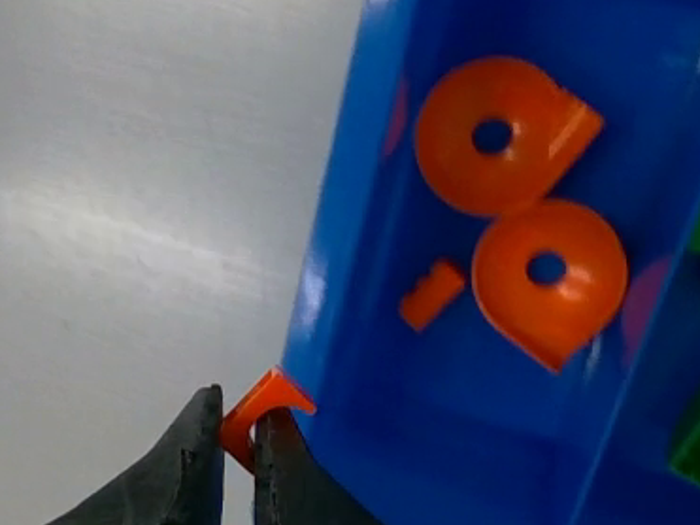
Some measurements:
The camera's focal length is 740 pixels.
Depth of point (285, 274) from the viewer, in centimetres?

I'd estimate 29 centimetres.

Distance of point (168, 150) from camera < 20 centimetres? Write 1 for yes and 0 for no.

0

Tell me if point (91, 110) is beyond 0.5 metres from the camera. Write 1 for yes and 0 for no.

0

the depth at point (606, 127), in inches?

Around 10 inches.

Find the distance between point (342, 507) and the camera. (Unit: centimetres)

Point (342, 507) sits about 9 centimetres away.

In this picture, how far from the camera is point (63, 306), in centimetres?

Around 31 centimetres.

